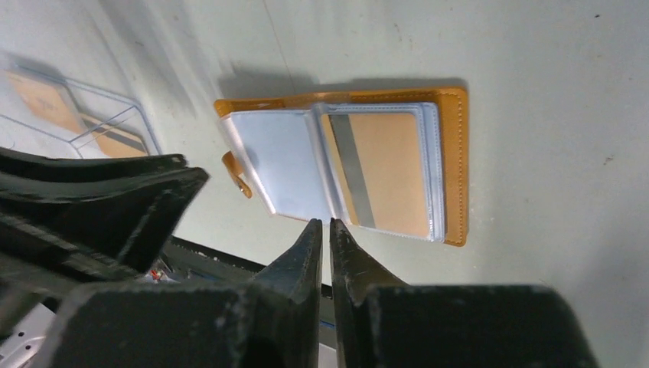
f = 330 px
Query: Distance of the spot at pixel x=166, y=274 from the lens? Report lengths in inches.
Result: 22.1
Query: In this picture, how far from the camera is the spot at pixel x=65, y=278? Report lengths in inches.
Result: 6.7
Query: Please report the distance between the lens and the spot at pixel x=291, y=18. Report lengths in inches.
Result: 6.6
Query: The spot at pixel x=440, y=337 or the spot at pixel x=282, y=149, farther from camera?
Result: spot at pixel x=282, y=149
Query: Pick the nearer of the spot at pixel x=15, y=303 and the spot at pixel x=460, y=251.
Result: spot at pixel x=15, y=303
